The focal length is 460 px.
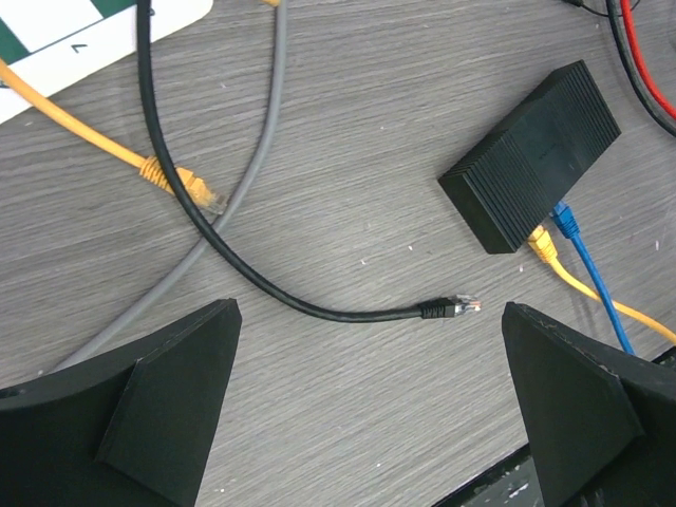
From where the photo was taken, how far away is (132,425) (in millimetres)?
89

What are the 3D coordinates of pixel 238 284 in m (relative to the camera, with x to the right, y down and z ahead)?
(-0.055, 0.017, 0.259)

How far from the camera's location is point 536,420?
115 mm

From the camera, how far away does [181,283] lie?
24.9 centimetres

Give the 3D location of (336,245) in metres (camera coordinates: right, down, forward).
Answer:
(0.000, -0.005, 0.279)

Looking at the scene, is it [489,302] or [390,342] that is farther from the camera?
[489,302]

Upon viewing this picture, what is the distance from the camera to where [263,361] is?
265 mm

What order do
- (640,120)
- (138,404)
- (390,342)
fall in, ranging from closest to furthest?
(138,404) → (390,342) → (640,120)

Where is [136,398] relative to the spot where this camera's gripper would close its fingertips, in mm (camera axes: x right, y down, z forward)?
(-48, 9, -58)

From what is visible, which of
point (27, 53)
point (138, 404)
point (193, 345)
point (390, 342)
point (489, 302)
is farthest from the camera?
point (489, 302)

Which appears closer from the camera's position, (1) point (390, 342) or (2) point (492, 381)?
(1) point (390, 342)

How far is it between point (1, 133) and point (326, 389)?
0.209 meters

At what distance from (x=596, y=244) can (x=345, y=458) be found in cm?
25.6

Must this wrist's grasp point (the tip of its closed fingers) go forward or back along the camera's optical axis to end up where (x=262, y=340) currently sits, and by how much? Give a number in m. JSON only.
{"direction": "forward", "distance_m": 0.115}

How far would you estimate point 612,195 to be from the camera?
1.182 ft

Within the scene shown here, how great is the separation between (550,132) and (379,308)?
169 millimetres

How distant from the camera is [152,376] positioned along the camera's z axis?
9.6 centimetres

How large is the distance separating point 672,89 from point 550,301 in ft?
0.780

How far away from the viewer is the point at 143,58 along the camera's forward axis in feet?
0.736

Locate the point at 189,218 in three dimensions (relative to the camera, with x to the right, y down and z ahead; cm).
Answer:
(-7.8, -1.9, 24.9)

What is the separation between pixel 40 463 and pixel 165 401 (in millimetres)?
36

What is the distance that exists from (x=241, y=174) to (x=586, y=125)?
0.244 meters

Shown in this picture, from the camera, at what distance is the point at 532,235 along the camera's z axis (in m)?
0.311

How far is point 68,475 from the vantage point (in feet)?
0.235

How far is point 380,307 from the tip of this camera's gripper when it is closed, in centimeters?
14.2

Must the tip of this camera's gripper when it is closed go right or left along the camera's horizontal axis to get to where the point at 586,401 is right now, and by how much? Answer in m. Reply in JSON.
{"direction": "right", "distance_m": 0.040}
